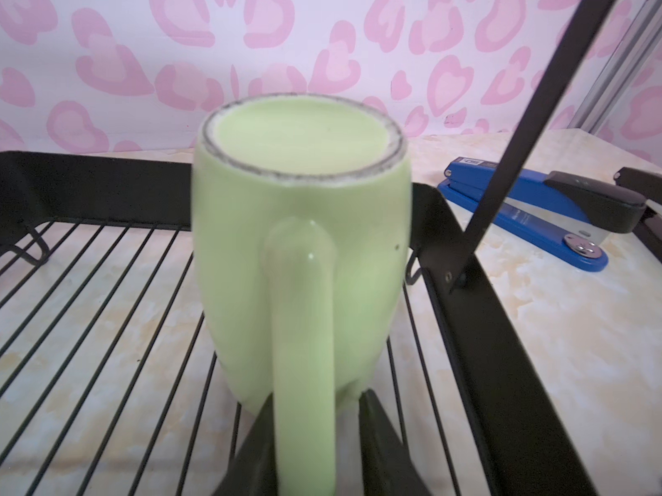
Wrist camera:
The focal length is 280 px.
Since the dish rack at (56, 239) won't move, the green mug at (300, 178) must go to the left in the image to meet it.
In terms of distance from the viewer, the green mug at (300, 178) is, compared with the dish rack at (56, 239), closer.
